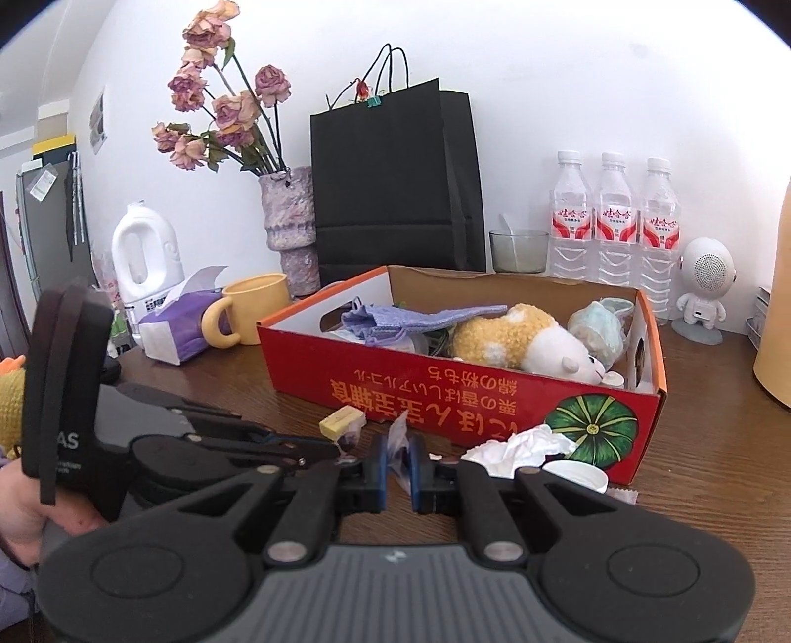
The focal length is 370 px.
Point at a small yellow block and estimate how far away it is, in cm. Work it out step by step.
Location: (347, 420)
Edges: (319, 429), (365, 417)
Apparent span = √((365 - 319)² + (429 - 417)²) = 48 px
Physical span ≈ 3.7 cm
Distance = focal length × physical span / apparent span = 370 × 3.7 / 48 = 28.5 cm
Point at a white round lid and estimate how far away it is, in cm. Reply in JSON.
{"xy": [657, 163], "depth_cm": 33.6}
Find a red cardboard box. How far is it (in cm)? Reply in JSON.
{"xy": [470, 405], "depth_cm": 23.3}
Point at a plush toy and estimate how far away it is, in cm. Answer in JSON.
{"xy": [525, 340], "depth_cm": 30.4}
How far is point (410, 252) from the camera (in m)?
0.51
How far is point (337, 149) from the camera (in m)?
0.50
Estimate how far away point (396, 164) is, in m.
0.46
